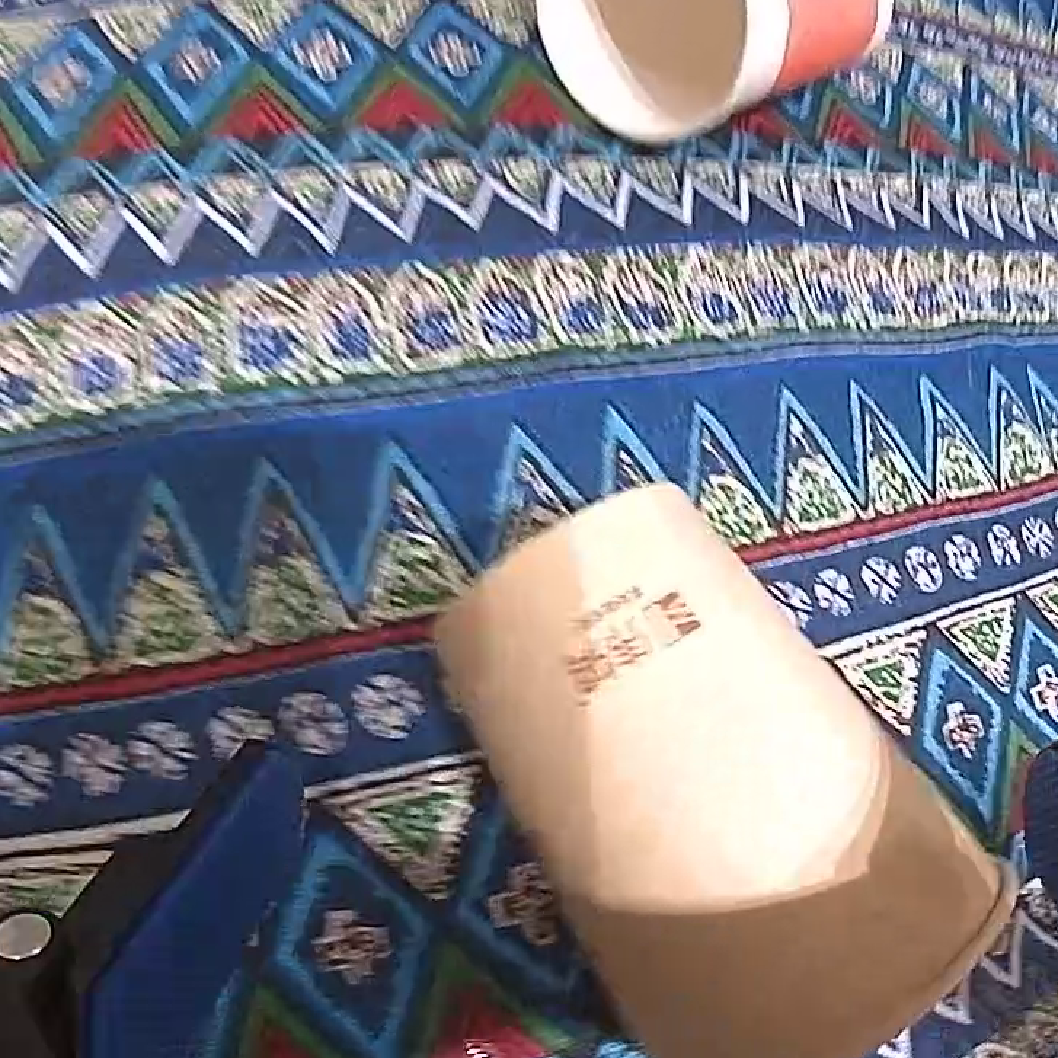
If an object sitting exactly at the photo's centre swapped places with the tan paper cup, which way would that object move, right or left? Right.
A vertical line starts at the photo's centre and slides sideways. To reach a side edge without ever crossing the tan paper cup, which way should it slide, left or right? Left.
